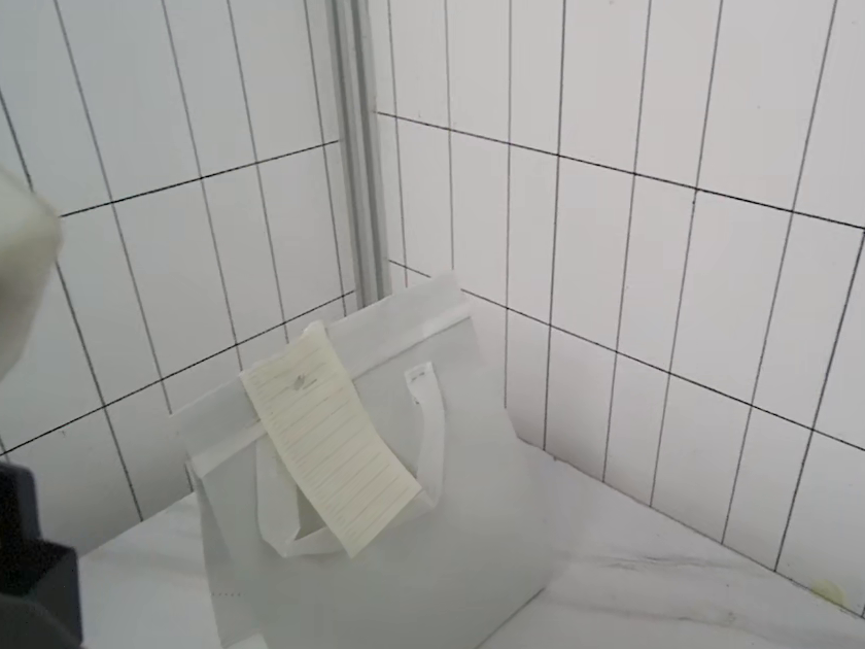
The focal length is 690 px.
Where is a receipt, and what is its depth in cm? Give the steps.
Pixel: (354, 482)
Endpoints: (278, 355), (383, 527)
Size in the image = √((383 − 278)² + (527 − 355)²) = 202 px
True size ≈ 12.5 cm
Depth = focal length × true size / size in the image = 690 × 12.5 / 202 = 42.7 cm
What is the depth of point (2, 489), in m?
0.136
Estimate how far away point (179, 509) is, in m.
0.677
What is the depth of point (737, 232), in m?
0.549
